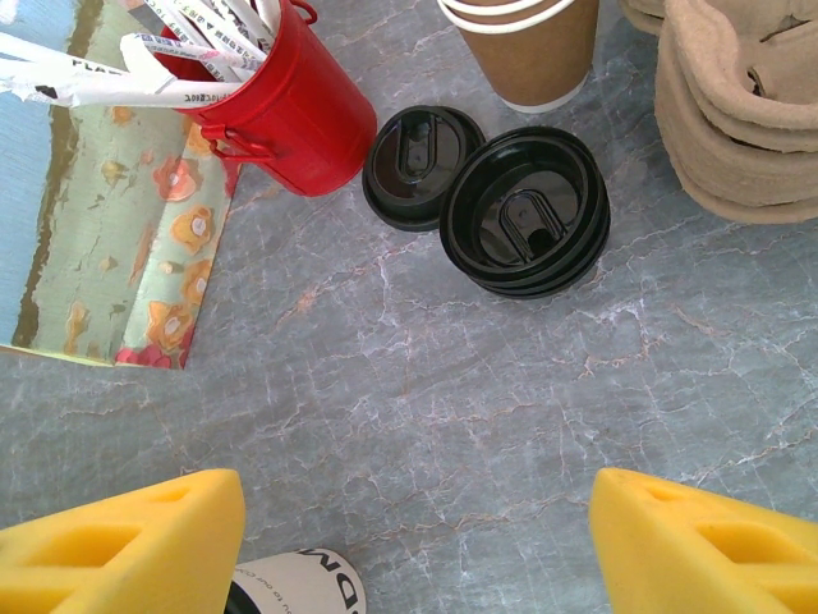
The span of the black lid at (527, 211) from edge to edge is 8.7 centimetres.
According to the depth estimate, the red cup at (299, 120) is 29.9 centimetres from the camera.
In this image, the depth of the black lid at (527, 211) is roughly 27.6 centimetres.
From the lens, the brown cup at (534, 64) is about 27.0 centimetres away.
